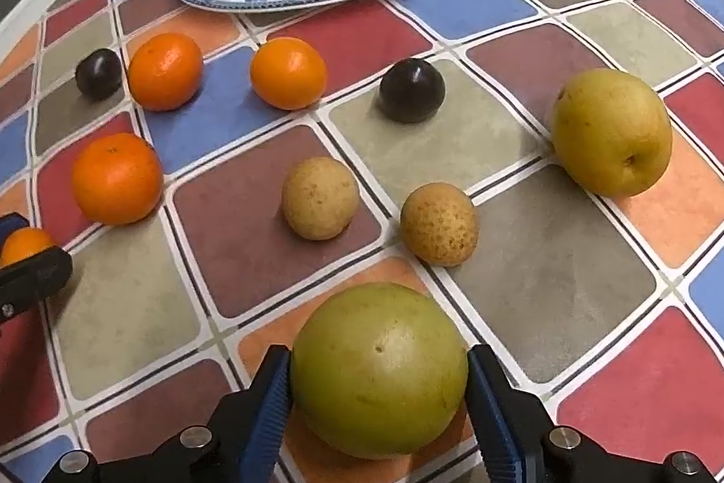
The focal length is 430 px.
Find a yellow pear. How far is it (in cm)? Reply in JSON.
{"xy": [611, 132], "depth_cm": 12.7}
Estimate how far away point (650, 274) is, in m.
0.14
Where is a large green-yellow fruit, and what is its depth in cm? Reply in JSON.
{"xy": [380, 370], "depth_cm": 9.2}
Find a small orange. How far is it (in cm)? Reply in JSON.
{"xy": [25, 242], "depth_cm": 13.4}
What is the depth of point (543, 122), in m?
0.18
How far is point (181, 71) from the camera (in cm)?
17.4
